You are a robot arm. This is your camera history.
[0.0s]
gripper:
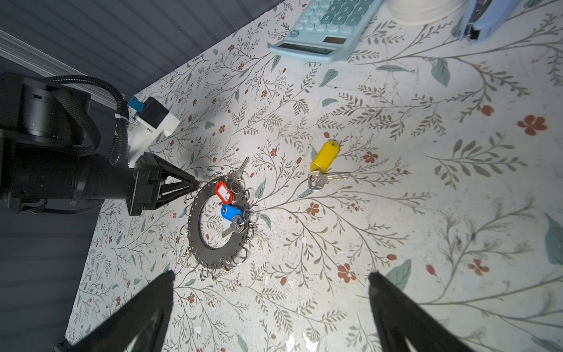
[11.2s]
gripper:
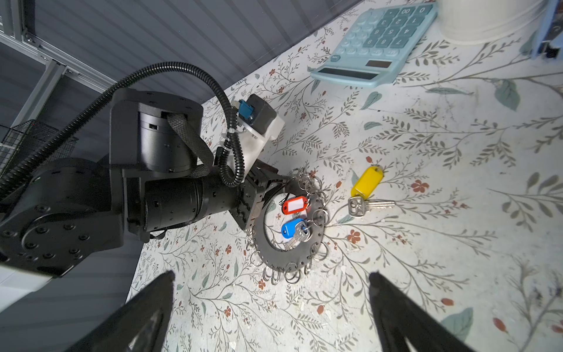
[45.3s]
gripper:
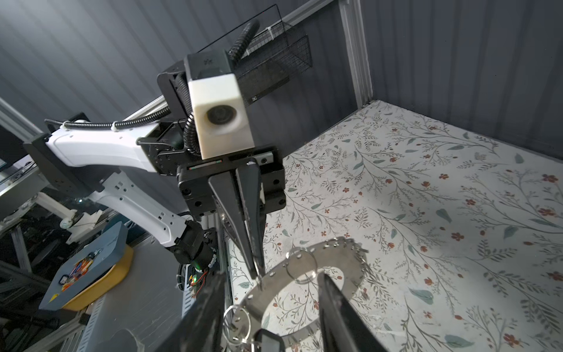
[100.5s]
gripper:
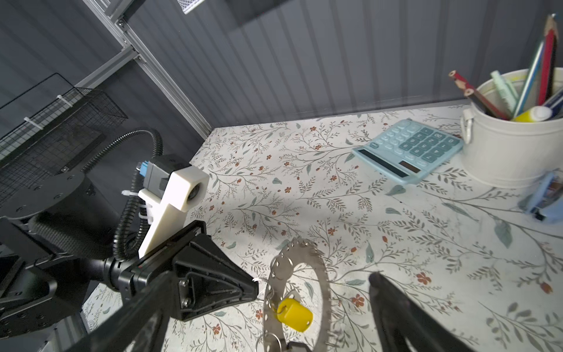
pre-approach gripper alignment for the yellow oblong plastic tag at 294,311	23 mm right, 105 mm down
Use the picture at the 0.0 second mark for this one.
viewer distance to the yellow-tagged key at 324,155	264 mm
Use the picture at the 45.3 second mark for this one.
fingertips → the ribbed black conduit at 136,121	330 mm
